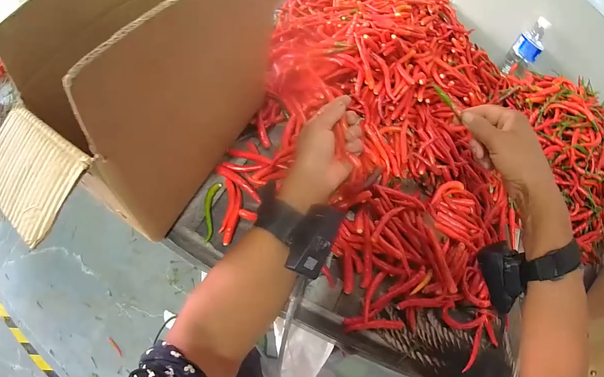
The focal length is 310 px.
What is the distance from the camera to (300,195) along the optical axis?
0.34 metres

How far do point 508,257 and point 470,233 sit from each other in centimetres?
15.7

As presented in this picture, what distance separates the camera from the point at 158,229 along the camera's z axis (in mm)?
321

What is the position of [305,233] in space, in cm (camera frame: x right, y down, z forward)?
(0.3, 4.3, 29.8)

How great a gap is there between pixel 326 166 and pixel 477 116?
0.566 feet

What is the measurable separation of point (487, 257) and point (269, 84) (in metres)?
0.38

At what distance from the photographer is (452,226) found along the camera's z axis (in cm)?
39.8

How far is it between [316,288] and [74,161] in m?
0.28

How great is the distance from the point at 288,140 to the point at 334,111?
0.268ft

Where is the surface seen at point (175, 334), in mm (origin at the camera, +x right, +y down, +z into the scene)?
(-116, 134, 246)

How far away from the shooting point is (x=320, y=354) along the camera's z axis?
374 millimetres

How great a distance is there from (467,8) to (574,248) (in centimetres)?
94.1

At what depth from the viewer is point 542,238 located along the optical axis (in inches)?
8.59

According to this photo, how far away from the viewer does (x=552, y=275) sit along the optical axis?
204mm

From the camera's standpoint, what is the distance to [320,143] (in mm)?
341

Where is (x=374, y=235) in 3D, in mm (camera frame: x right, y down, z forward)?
(86, 56, 366)

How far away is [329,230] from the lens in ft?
0.98

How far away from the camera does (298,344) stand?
371 millimetres
